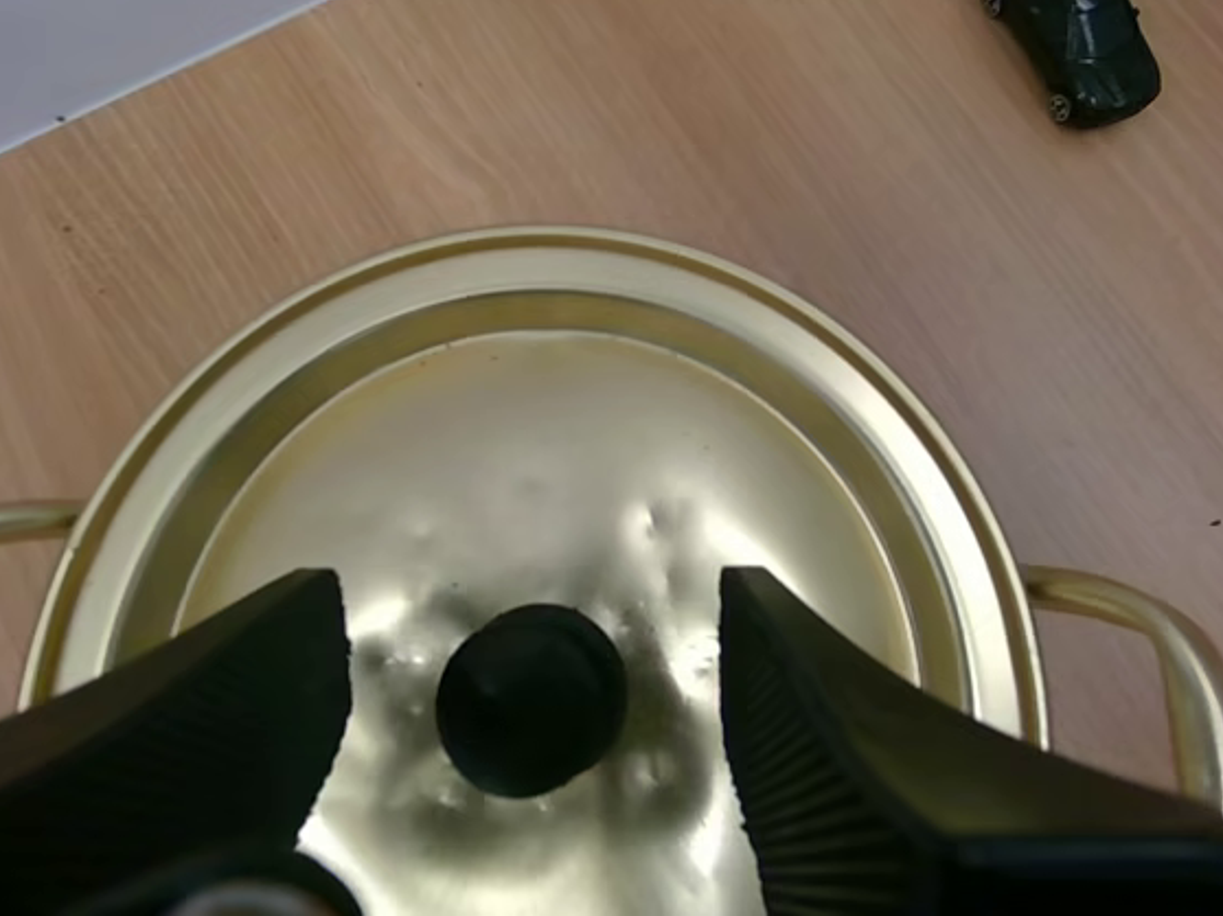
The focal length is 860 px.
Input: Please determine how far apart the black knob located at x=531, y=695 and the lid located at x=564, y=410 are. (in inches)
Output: 2.3
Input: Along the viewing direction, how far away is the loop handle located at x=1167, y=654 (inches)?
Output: 5.0
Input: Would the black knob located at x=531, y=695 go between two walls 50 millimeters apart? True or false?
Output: True
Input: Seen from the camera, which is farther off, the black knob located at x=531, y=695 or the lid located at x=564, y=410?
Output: lid
